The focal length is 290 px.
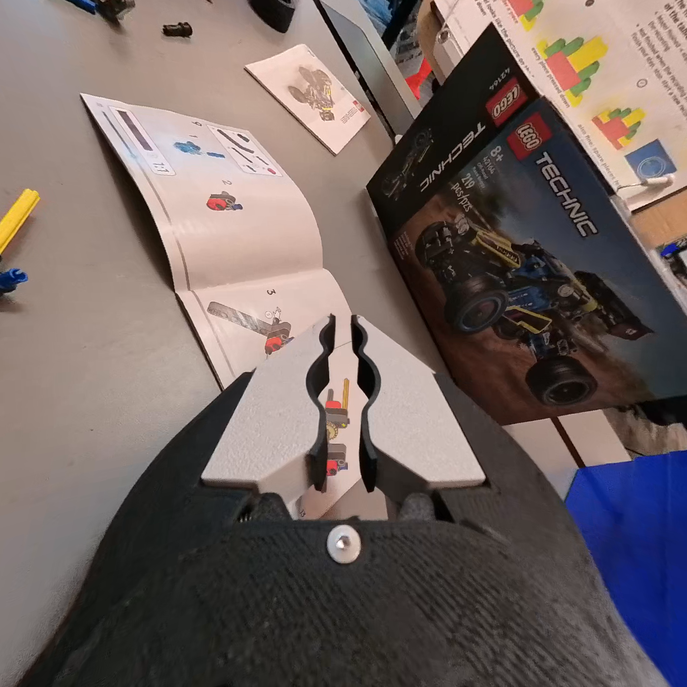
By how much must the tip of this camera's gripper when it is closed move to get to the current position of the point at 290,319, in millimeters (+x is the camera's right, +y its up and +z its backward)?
(-34, 1, -28)

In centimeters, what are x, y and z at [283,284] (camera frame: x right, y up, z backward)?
(-3.9, 3.8, -18.8)

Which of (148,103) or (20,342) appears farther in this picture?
(148,103)

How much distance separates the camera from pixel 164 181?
14.9cm

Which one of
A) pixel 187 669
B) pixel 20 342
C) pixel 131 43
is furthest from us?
pixel 131 43

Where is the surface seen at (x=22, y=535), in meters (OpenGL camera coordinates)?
(-0.104, -0.062, -0.093)

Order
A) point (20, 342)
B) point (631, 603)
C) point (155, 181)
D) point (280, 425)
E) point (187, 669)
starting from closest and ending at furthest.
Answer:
point (187, 669) → point (280, 425) → point (20, 342) → point (155, 181) → point (631, 603)

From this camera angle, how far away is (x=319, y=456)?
2.85 inches

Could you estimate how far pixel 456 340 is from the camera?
24.4 centimetres

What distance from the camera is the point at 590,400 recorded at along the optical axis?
18.5 cm

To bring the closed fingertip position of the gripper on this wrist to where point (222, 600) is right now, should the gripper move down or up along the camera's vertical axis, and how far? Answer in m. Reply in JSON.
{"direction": "down", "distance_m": 0.053}

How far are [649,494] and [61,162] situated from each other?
1.490 feet

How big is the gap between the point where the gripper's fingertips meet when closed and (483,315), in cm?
13.0

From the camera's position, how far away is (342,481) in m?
0.161

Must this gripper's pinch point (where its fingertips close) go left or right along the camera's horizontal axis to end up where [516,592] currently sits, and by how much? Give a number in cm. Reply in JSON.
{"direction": "right", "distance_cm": 2.7}

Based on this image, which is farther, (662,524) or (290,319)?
(662,524)

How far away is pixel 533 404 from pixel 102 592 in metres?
0.241

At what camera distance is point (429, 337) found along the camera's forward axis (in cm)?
26.1

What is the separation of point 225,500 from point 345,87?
0.464 metres

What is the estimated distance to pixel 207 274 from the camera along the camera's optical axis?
0.515 ft

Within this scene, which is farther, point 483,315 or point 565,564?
point 483,315

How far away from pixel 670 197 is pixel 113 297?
0.399 metres

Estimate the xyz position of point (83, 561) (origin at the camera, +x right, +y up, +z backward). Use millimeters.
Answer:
(-89, -74, -98)

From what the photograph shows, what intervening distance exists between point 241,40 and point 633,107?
1.151ft

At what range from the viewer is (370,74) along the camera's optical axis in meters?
0.431

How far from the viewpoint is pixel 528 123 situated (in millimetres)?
181

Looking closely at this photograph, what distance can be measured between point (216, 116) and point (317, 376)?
0.232 meters
